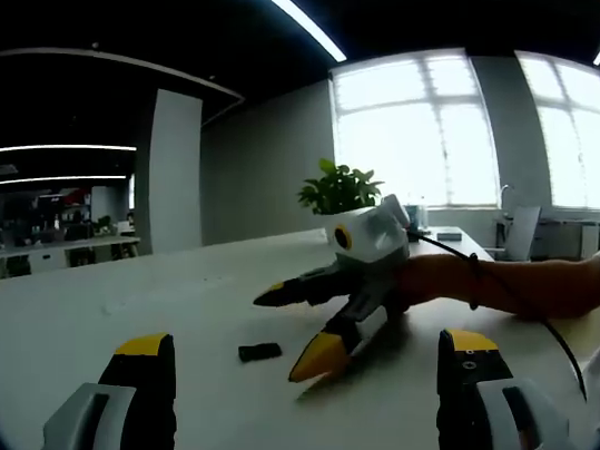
[INFO] depth gap the point at (121, 211) vs the point at (284, 224) (m): 1.58
[INFO] the point at (312, 201) distance to camera (m): 1.04
[INFO] more remote of the point at (499, 212) and the point at (417, 150): point at (417, 150)
[INFO] direct distance the point at (284, 224)–the point at (121, 211) (m): 4.38
[INFO] the point at (234, 140) z distance from camera (m): 3.25
[INFO] the point at (313, 144) depth value (m): 2.62
